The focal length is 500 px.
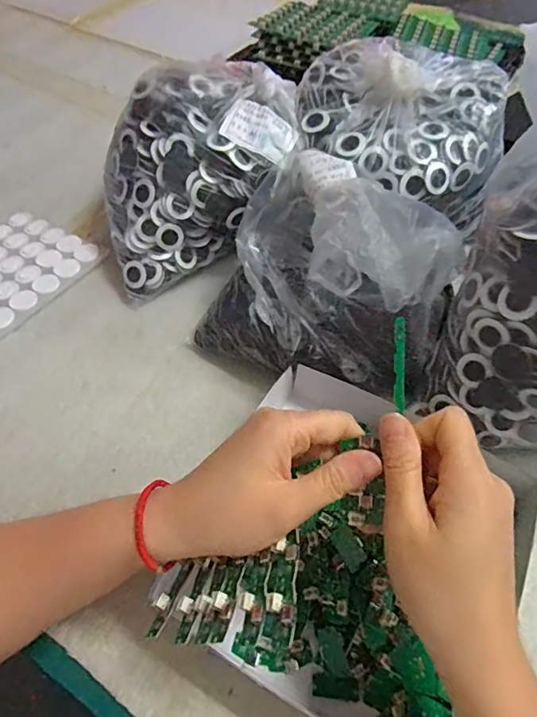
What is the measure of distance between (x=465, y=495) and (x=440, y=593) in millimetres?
47

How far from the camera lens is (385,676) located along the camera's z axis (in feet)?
1.05

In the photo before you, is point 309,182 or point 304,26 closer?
point 309,182

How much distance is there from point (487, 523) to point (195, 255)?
1.223 feet

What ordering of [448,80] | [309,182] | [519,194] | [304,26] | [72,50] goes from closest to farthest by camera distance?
[519,194]
[309,182]
[448,80]
[304,26]
[72,50]

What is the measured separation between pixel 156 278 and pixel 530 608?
0.42m

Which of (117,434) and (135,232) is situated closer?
(117,434)

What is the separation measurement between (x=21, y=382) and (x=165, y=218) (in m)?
0.20

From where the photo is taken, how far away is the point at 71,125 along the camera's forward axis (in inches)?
29.13

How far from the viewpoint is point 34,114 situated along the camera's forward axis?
2.405 ft

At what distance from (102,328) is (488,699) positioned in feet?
1.38

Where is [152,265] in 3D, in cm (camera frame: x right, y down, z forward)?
(-11.4, -9.2, 49.8)

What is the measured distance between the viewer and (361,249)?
34.4 centimetres

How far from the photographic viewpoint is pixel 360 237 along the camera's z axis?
1.147 ft

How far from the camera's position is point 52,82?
783mm

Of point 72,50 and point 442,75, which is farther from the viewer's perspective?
point 72,50

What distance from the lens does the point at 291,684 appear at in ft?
1.06

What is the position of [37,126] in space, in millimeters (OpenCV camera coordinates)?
(-331, -332, 722)

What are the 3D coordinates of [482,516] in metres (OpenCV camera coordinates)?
(0.103, 0.076, 0.243)

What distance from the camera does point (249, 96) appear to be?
47.1 centimetres

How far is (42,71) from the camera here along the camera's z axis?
0.80 metres

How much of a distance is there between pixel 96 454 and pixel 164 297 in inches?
7.04

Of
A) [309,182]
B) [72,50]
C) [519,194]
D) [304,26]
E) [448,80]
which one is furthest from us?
[72,50]
